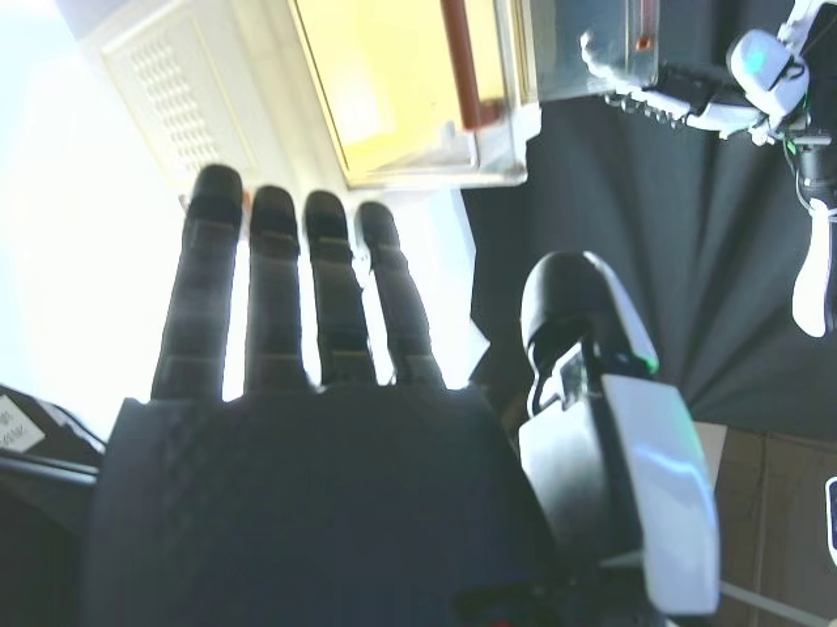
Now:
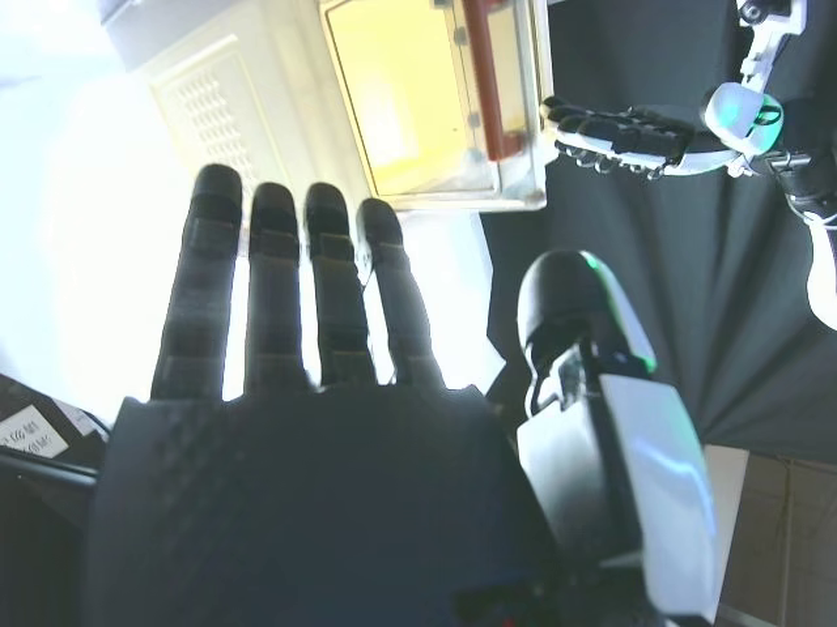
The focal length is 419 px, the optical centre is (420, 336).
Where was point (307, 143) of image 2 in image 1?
[270, 113]
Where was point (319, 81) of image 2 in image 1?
[280, 45]
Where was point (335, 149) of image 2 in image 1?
[300, 120]
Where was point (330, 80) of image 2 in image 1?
[292, 43]
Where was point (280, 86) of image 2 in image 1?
[237, 50]
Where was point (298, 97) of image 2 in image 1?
[258, 62]
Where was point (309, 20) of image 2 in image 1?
out of view
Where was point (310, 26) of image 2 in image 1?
out of view
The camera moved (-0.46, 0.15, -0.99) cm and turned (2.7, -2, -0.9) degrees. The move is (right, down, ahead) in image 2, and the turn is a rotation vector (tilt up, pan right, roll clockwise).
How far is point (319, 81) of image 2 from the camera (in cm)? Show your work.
In image 1: (280, 45)
Lens distortion: too large to triangulate
Depth by eye ≈ 18.3 cm
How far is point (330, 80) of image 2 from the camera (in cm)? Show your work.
In image 1: (292, 43)
Lens distortion: too large to triangulate
Depth by eye ≈ 18.5 cm
